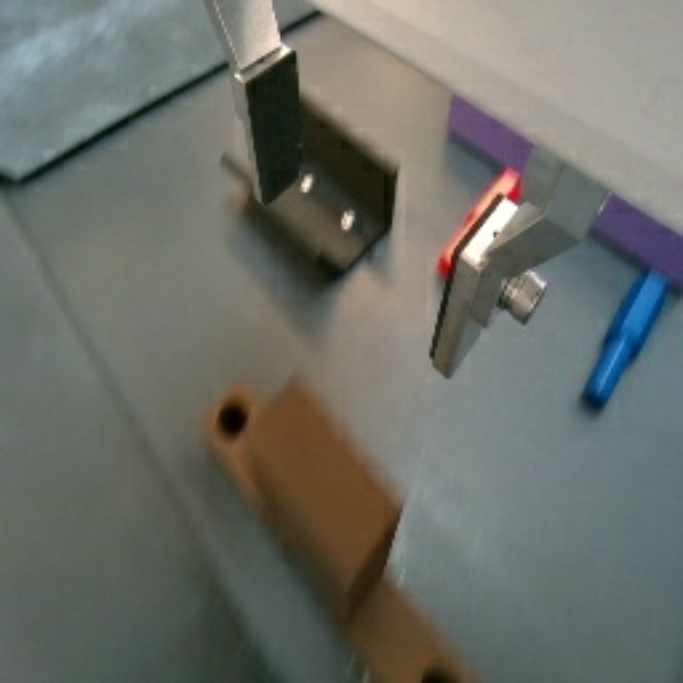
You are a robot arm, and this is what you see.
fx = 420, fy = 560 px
**Question:** Identify whichever of the spot at pixel (670, 262) and the spot at pixel (521, 468) lies farther from the camera.
**Answer:** The spot at pixel (670, 262).

**Question:** Identify whichever of the spot at pixel (492, 545) and the spot at pixel (30, 44) lies farther from the camera.
**Answer:** The spot at pixel (30, 44).

**Question:** Camera distance of the spot at pixel (76, 460)?
**Answer:** 226mm.

**Question:** Is the spot at pixel (137, 497) more distant from the camera than 100mm? (yes/no)
**Answer:** Yes.

**Question:** What's the z-distance of the spot at pixel (636, 484) from the camera?
**Answer:** 257mm.

**Question:** Estimate, in the real 3D scene, the distance from the spot at pixel (492, 545) to the spot at pixel (76, 460).
**Answer:** 238mm.

